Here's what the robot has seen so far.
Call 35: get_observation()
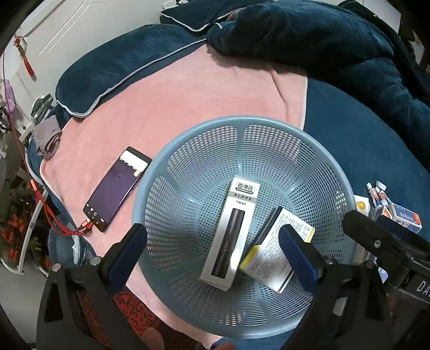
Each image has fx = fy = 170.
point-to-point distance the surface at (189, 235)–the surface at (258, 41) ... 18.8 inches
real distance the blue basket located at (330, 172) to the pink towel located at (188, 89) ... 14.1 inches
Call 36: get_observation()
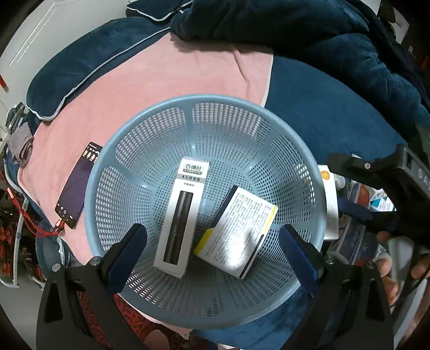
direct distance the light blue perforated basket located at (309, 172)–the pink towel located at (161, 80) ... 14.0 inches
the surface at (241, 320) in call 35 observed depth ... 4.6 inches
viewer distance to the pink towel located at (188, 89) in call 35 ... 14.4 inches
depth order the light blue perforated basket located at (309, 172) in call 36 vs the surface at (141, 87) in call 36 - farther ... the surface at (141, 87) in call 36
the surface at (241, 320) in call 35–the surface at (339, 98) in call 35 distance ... 22.7 inches
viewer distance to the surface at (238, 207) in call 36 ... 7.5 inches
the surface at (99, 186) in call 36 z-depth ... 5.8 inches
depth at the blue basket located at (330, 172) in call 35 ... 6.9 inches
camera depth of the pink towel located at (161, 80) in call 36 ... 12.6 inches
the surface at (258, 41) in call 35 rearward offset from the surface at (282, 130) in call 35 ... 4.5 inches
